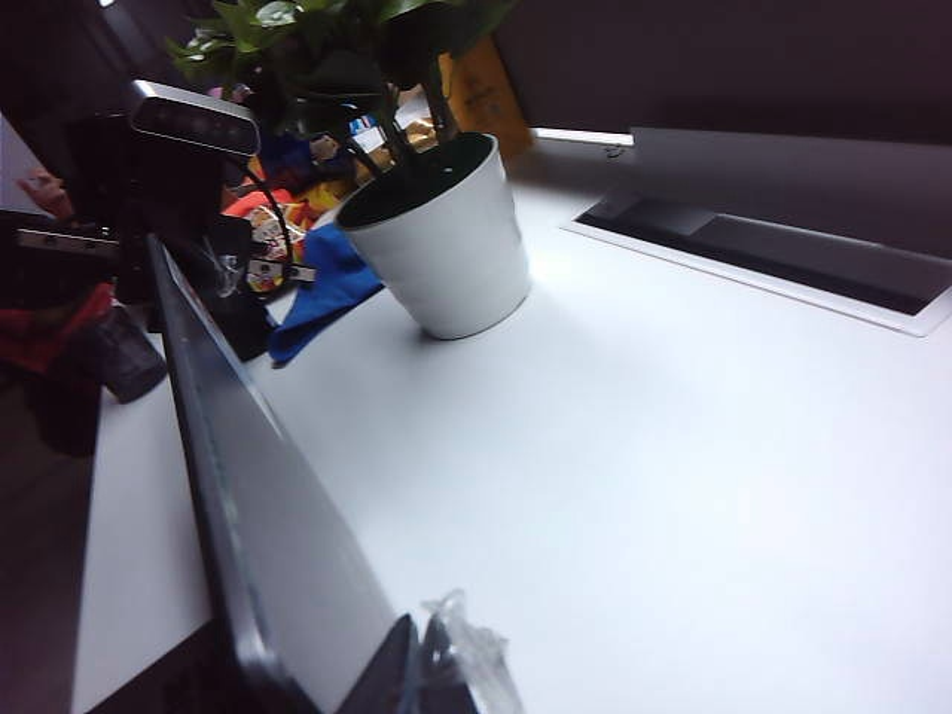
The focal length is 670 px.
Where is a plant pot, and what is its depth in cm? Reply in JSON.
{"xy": [435, 229], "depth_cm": 53.9}
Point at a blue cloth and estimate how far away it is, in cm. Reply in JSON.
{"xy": [345, 283], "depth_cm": 83.3}
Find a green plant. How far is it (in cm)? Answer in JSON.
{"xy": [322, 63], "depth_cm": 43.2}
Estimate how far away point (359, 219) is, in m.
0.600
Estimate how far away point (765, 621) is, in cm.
30.1
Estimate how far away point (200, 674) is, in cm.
39.3
